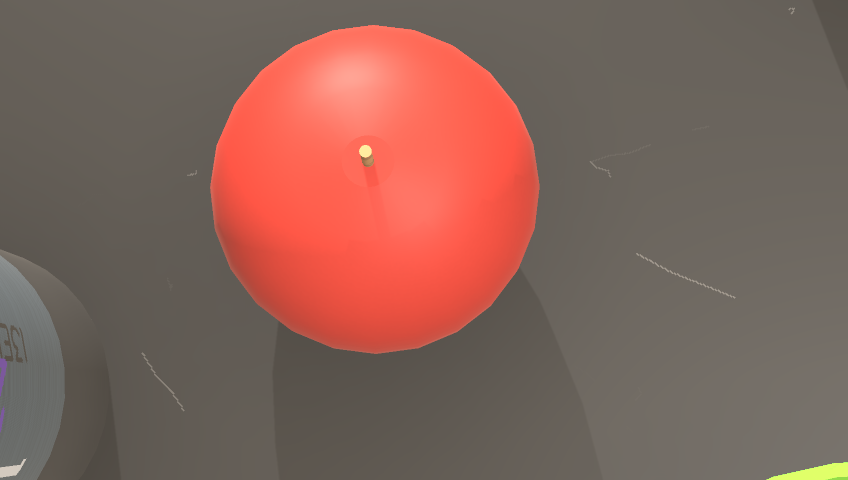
closer to camera (point (717,24) vs point (486,227)): Point (486,227).
point (2,403)-point (541,230) closer to camera: Point (2,403).
viewer distance to point (469,257): 27.1 centimeters.
point (605,135) distance from lens: 33.5 centimeters.
point (73,146) distance from lens: 33.6 centimeters.
